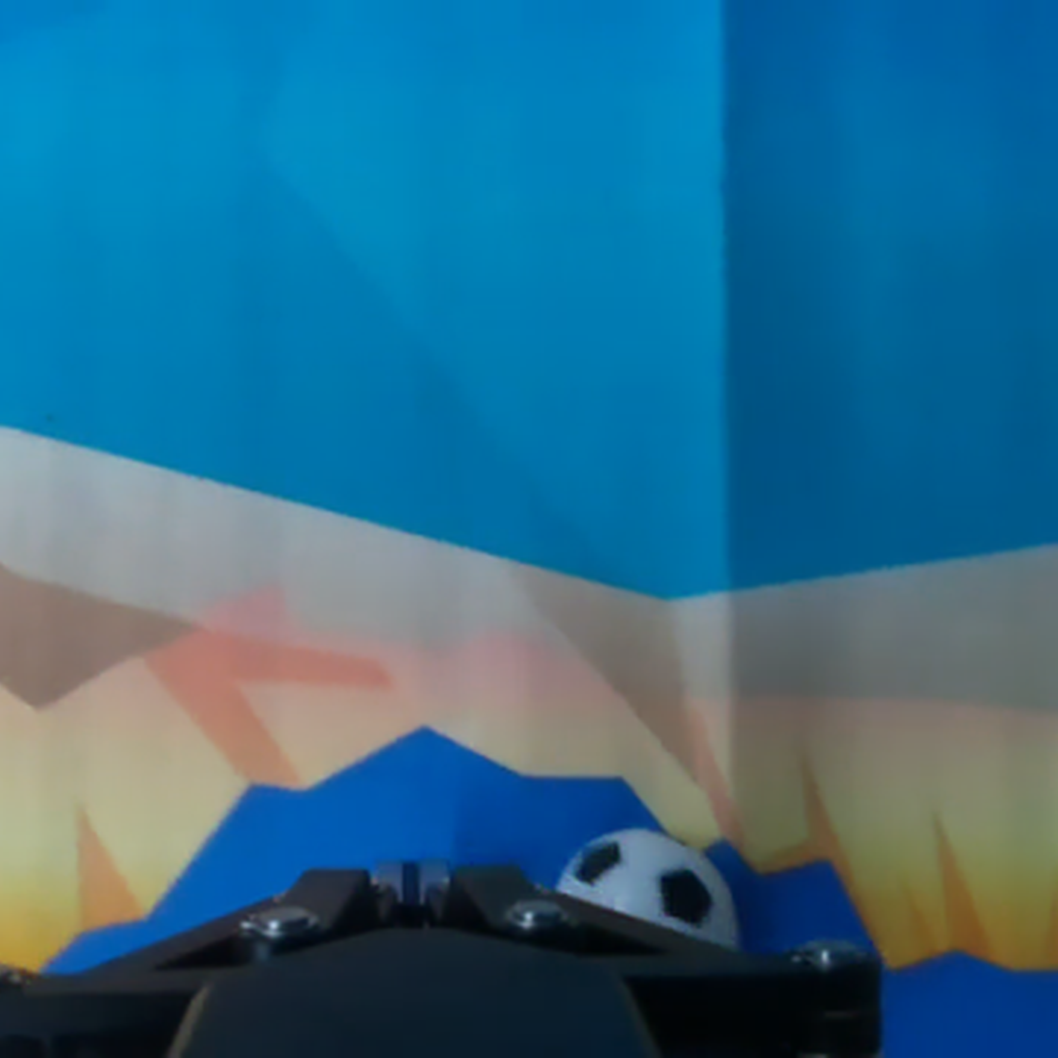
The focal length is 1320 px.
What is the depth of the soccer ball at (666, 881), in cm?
24.6
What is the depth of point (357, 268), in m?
0.290
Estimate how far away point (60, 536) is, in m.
0.290
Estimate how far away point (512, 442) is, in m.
0.286
